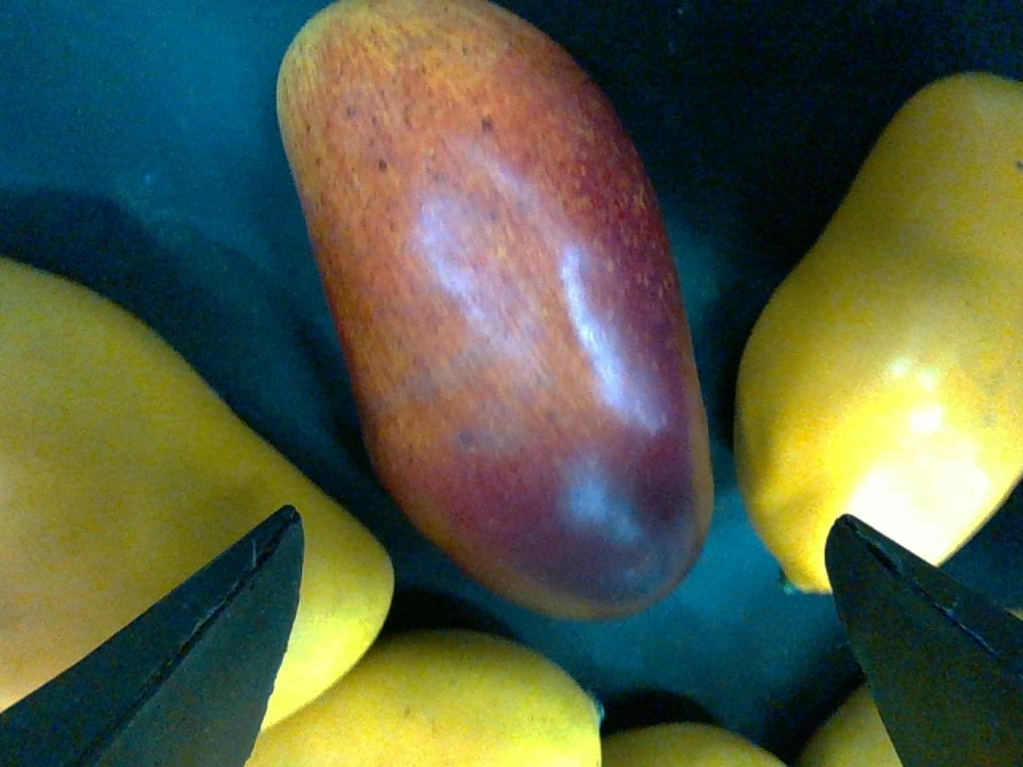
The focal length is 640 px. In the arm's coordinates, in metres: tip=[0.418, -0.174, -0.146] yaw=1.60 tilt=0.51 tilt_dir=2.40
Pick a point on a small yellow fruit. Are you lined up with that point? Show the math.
Small yellow fruit: at (435, 699)
Spot straight below the gripper: (556, 529)
Gap right in the picture ≈ -0.013 m
Gap up in the picture ≈ -0.043 m
Picture right, in the arm's axes = (cos(yaw), sin(yaw)) = (cos(1.60), sin(1.60)) = (-0.029, 1.000)
Picture up, in the arm's axes = (-sin(yaw), cos(yaw)) = (-1.000, -0.029)
Move = gap right × picture right + gap up × picture up = -0.013 × (-0.029, 1.000) + (-0.043) × (-1.000, -0.029) = (0.043, -0.012) m
Target = tip + move = (0.418, -0.174) + (0.043, -0.012) = (0.461, -0.186) m
Distance to move = √(0.043² + (-0.012)²) = 0.045 m
Lined up (within 0.02 m)? 0.045 ≥ 0.02, so no
